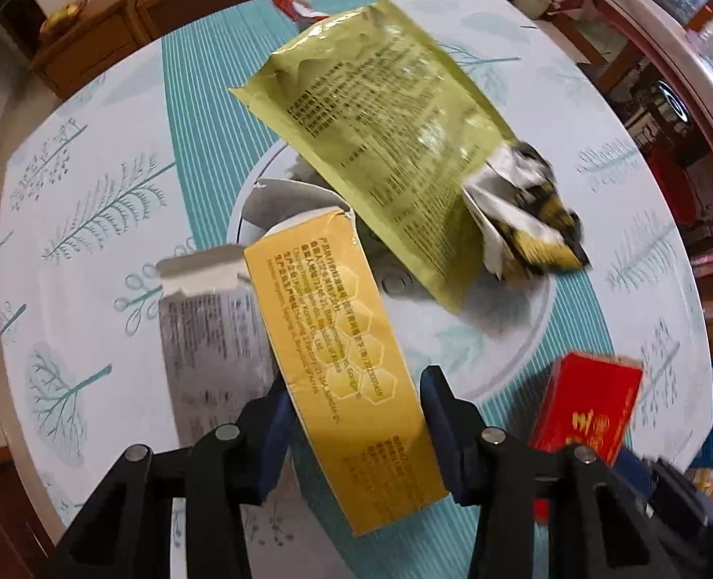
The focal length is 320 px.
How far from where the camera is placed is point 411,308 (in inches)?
6.64

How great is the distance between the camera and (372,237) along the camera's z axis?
17.3 cm

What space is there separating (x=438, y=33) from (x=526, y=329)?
0.863 feet

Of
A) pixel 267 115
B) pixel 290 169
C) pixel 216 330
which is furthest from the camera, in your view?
pixel 290 169

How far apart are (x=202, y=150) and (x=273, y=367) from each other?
0.491ft

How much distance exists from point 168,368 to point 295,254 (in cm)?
9.6

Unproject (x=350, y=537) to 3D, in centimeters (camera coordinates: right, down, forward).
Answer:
(-0.4, 14.4, 14.5)

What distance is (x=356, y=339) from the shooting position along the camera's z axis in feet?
0.325

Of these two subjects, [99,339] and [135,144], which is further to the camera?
[135,144]

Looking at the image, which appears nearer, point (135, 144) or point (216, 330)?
point (216, 330)

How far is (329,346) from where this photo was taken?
0.098m

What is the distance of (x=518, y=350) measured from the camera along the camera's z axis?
0.169 m

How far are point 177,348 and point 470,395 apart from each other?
0.156m

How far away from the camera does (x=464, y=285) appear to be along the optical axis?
16.9 cm

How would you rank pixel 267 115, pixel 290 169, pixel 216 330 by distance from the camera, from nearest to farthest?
pixel 267 115 → pixel 216 330 → pixel 290 169

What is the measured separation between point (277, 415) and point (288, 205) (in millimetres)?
71

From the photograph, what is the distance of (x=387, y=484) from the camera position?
0.095 metres

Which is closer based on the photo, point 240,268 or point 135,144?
point 240,268

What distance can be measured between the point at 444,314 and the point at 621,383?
0.337 ft

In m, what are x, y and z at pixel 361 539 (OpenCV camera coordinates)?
(0.003, 0.146, 0.145)

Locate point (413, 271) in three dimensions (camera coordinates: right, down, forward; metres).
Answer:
(0.027, -0.009, 0.148)

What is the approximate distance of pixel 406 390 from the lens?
99 millimetres

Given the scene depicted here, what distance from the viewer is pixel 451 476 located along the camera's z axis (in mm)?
72
